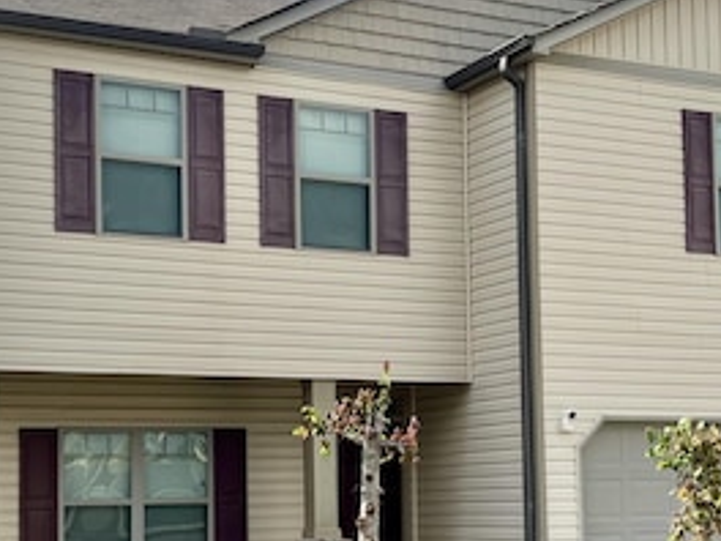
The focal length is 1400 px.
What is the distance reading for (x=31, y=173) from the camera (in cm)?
1217

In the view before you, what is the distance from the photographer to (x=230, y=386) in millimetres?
13924

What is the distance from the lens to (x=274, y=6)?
1576 centimetres

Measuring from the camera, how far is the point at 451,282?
13956 millimetres

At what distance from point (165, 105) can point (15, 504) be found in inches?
153

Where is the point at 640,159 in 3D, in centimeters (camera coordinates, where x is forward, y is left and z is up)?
(1381, -275, 108)

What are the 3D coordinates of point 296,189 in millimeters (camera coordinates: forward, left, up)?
(13298, 605, 752)

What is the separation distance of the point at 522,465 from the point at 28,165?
5.17 meters

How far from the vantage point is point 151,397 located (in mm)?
13545

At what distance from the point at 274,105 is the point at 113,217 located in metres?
1.95

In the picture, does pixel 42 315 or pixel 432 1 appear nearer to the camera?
pixel 42 315

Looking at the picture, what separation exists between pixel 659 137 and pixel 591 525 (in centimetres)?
390

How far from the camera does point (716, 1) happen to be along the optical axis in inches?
568

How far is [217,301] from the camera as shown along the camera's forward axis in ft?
42.0

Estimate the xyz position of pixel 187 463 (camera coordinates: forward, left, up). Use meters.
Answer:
(13.66, 1.70, -1.89)

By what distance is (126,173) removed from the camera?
12.7 m

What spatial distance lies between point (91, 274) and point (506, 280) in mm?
3919

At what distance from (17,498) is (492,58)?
20.0 ft

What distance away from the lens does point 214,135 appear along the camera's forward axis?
13023 mm
